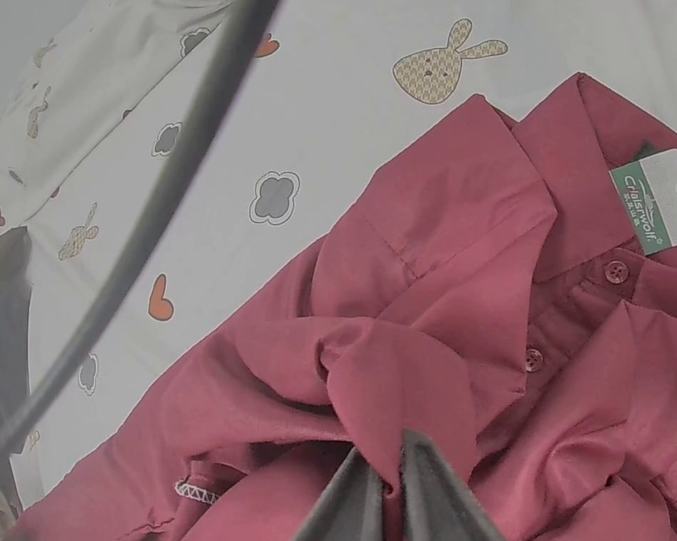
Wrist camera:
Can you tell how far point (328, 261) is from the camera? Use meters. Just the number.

0.208

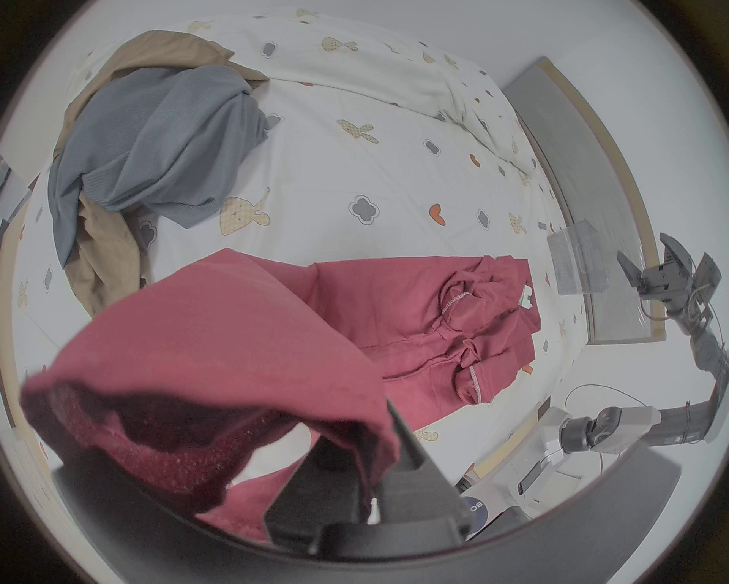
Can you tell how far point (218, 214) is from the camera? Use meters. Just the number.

0.206

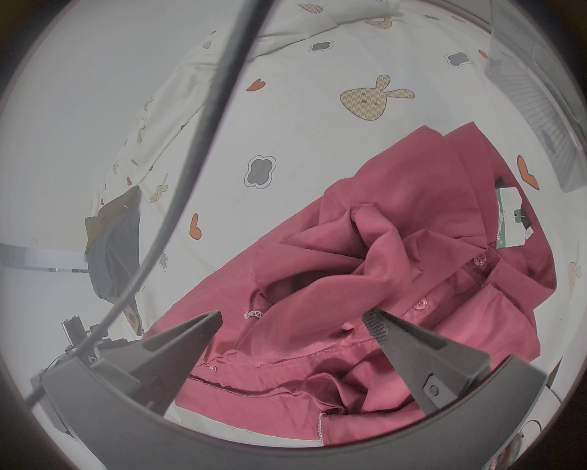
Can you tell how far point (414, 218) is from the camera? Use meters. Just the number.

0.096

